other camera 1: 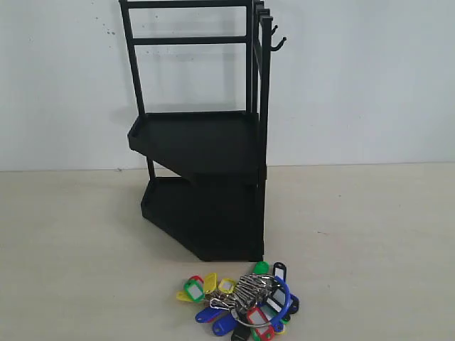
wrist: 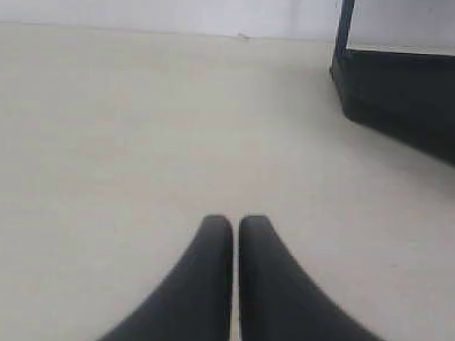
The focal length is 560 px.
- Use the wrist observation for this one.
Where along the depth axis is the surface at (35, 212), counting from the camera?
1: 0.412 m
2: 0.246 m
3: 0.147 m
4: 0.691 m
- 1: 0.412 m
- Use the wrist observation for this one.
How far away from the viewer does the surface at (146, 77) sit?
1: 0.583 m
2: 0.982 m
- 1: 0.583 m
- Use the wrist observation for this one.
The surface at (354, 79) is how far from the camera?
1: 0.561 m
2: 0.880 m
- 1: 0.561 m
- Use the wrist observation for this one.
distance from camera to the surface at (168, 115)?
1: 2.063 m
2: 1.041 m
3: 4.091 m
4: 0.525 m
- 4: 0.525 m
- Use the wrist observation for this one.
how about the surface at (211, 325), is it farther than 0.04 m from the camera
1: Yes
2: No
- 1: Yes
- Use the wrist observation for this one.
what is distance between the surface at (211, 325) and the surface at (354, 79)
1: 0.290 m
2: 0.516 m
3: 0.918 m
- 2: 0.516 m
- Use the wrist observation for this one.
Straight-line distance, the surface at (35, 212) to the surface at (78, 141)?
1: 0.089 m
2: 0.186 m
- 1: 0.089 m
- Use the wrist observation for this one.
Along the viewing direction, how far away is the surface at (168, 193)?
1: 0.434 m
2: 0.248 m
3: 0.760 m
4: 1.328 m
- 1: 0.434 m
